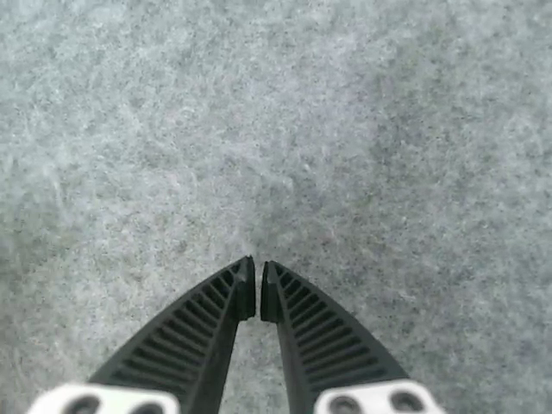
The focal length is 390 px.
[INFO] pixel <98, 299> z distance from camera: 16.4 cm.
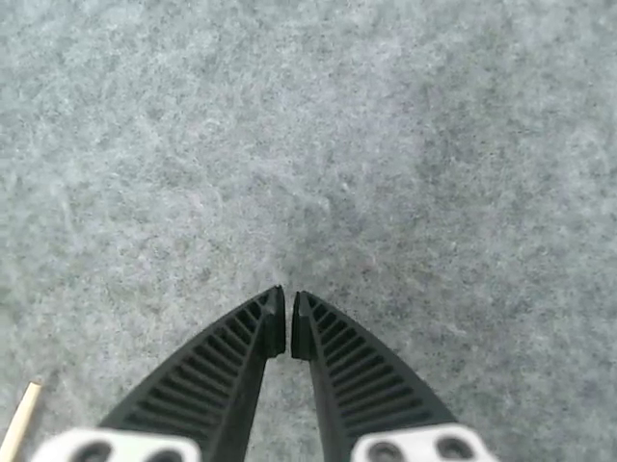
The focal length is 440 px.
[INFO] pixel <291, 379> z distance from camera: 14.7 cm.
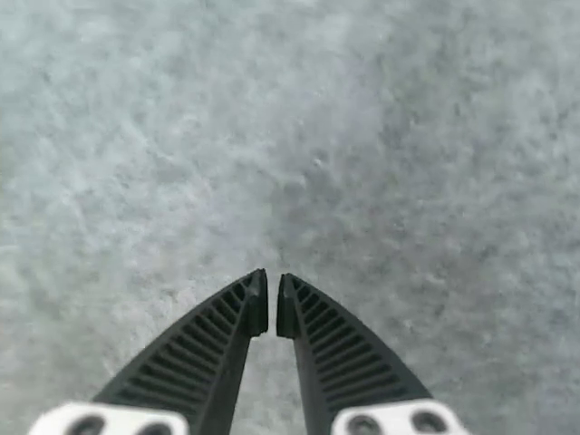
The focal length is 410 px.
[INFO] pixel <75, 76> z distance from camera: 19.6 cm.
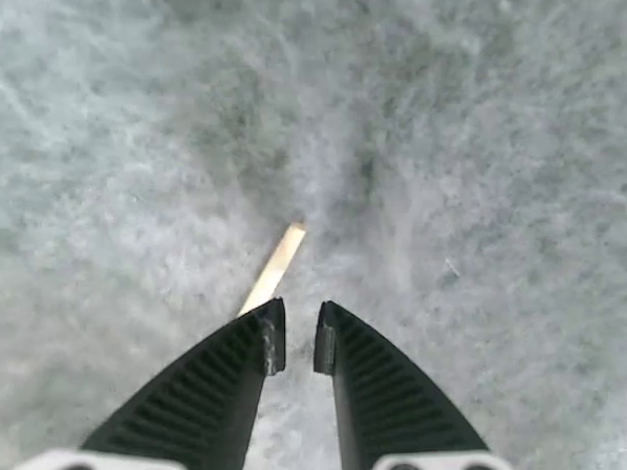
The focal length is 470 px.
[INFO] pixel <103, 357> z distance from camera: 15.7 cm.
